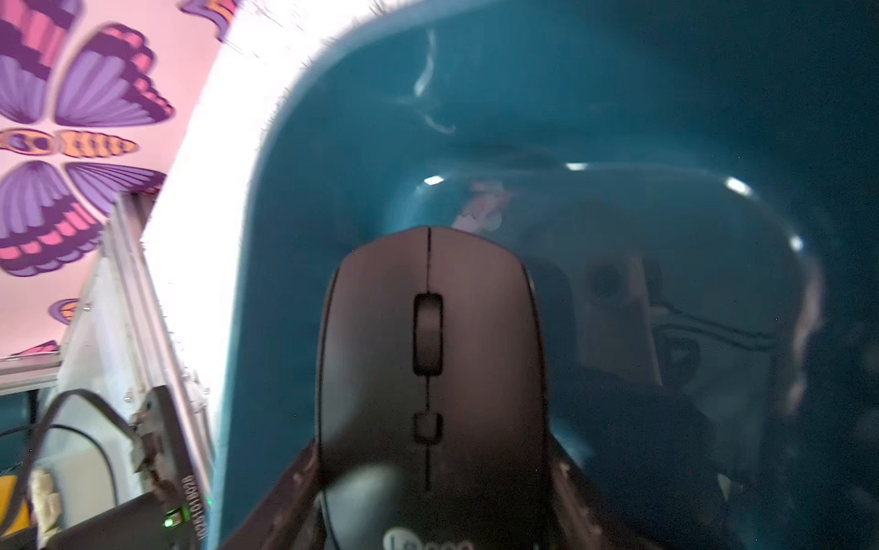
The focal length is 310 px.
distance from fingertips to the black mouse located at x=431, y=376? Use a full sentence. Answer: From the fingertips, the distance to the black mouse located at x=431, y=376 comes to 3.8 centimeters.
